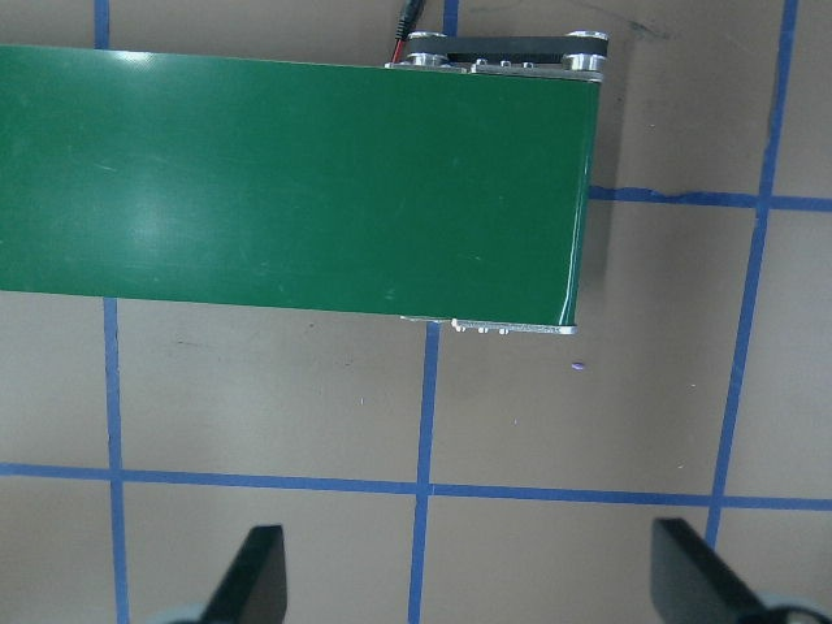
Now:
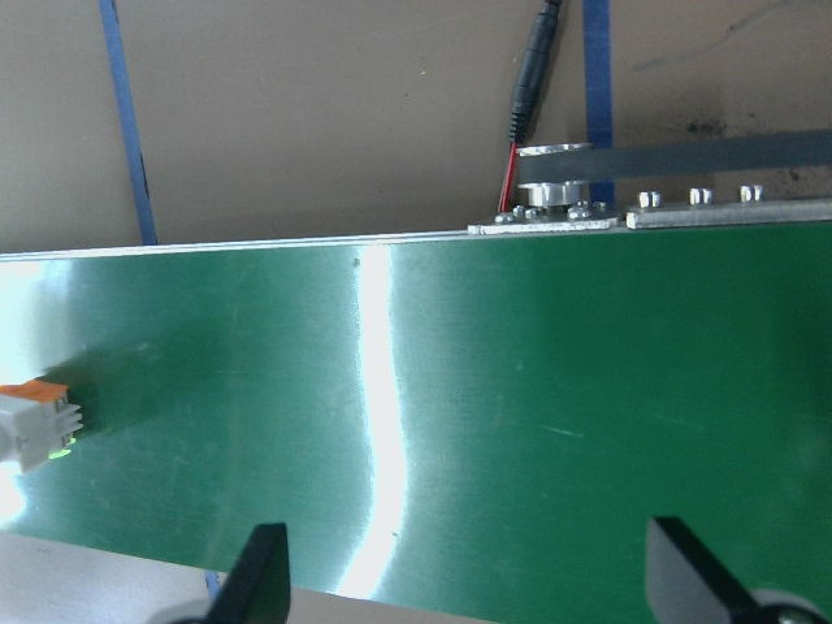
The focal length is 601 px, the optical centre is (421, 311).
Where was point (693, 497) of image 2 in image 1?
[490, 226]
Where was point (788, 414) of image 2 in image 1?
[536, 179]
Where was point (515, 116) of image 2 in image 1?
[402, 22]
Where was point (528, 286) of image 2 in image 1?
[416, 100]
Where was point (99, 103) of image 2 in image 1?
out of view
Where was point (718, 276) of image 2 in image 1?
[510, 104]
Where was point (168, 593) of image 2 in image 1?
[59, 382]
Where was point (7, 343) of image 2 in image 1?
out of view
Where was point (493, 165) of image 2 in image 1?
[383, 48]
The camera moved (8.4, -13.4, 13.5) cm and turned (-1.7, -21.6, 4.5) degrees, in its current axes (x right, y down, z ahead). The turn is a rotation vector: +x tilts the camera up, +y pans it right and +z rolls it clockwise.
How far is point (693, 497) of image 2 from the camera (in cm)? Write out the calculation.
In image 1: (490, 226)
Lens distortion: small
With the camera's turn undone = (490, 226) rotated by (1.7, 21.6, -4.5) degrees = (734, 180)
Disparity in y = 180 - 497 = -317 px
Pixels from centre = 180 - 311 = -131 px
Depth = (focal length · move down - pixels from centre · move ahead) / disparity = (601 · (-13.4) - (-131) · 13.5) / (-317) = (-8053.4 - (-1768.5)) / (-317) = -6284.9 / (-317) = 19.8 cm
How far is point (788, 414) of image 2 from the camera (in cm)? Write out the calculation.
In image 1: (536, 179)
Lens distortion: small
With the camera's turn undone = (536, 179) rotated by (1.7, 21.6, -4.5) degrees = (790, 117)
Disparity in y = 117 - 414 = -297 px
Pixels from centre = 117 - 311 = -194 px
Depth = (focal length · move down - pixels from centre · move ahead) / disparity = (601 · (-13.4) - (-194) · 13.5) / (-297) = (-8053.4 - (-2619)) / (-297) = -5434.4 / (-297) = 18.3 cm
